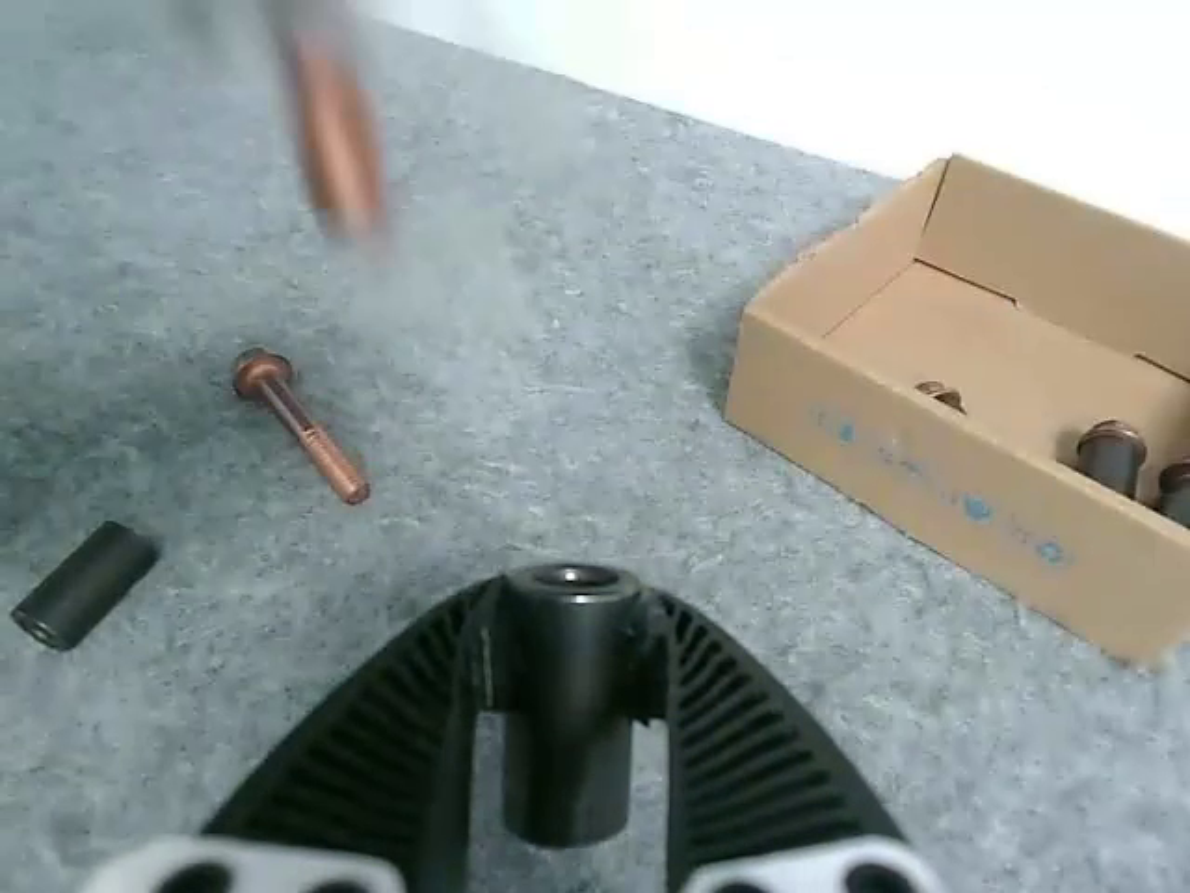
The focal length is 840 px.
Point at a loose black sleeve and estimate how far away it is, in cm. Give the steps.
Location: (84, 583)
Endpoints: (65, 560), (112, 607)
Span in the image = √((112 - 65)² + (607 - 560)²) = 66 px
Physical span ≈ 1.9 cm
Distance from the camera = focal length × physical span / span in the image = 840 × 1.9 / 66 = 24.2 cm
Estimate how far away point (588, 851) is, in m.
0.20
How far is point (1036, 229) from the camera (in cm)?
34.3
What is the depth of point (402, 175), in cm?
42.1
